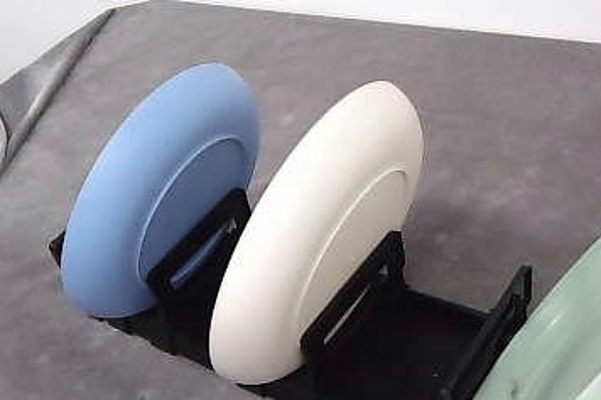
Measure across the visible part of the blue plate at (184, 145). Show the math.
True span ≈ 18.5 cm
Edges: (70, 297), (243, 81)
Apparent span = √((243 − 70)² + (297 − 81)²) = 277 px
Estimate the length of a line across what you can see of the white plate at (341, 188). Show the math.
True span ≈ 18.6 cm
Edges: (215, 368), (410, 103)
Apparent span = √((410 − 215)² + (368 − 103)²) = 329 px
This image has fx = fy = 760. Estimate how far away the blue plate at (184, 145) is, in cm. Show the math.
Depth = focal length × true span / apparent span = 760 × 18.5 / 277 = 50.8 cm
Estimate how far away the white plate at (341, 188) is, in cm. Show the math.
Depth = focal length × true span / apparent span = 760 × 18.6 / 329 = 43.0 cm
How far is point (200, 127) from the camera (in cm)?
48.5
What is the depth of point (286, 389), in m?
0.49
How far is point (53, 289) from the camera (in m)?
0.66
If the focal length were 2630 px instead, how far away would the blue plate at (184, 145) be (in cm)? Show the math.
Depth = focal length × true span / apparent span = 2630 × 18.5 / 277 = 175.6 cm
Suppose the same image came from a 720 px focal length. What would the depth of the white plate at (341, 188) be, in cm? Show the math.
Depth = focal length × true span / apparent span = 720 × 18.6 / 329 = 40.7 cm
